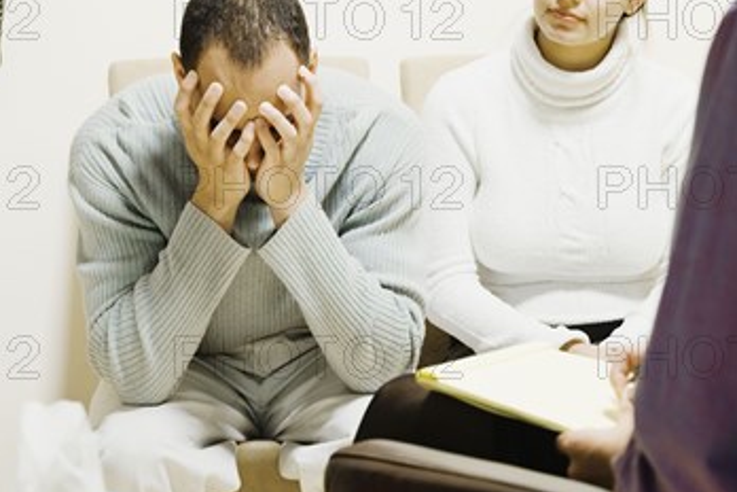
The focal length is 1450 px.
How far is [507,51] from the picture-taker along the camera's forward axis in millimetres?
2451

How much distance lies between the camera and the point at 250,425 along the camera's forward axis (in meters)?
2.12

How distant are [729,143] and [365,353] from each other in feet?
3.91

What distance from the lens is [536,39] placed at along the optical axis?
2.40 meters

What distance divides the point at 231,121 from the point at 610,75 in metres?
0.75

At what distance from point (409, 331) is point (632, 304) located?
0.48 meters

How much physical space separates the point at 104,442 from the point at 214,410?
0.18 m

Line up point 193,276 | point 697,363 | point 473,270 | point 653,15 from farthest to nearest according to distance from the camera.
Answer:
point 653,15 → point 473,270 → point 193,276 → point 697,363

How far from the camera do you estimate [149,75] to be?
2396 mm

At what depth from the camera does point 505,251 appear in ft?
7.66

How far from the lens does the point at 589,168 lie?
93.2 inches

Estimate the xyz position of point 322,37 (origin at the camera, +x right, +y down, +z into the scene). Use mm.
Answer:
(-82, -375, 2604)

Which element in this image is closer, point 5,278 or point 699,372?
point 699,372

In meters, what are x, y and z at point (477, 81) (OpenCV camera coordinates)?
(0.18, -0.27, 2.41)

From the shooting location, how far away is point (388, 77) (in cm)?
264

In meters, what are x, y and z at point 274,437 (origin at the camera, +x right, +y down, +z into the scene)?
(-0.14, 0.28, 2.11)

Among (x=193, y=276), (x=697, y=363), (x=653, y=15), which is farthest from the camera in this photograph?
(x=653, y=15)

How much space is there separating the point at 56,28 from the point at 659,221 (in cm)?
108

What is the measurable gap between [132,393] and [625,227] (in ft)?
2.76

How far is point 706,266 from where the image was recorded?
879mm

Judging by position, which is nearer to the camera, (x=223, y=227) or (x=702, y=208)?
(x=702, y=208)

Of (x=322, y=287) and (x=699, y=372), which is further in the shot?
(x=322, y=287)

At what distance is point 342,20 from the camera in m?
2.61
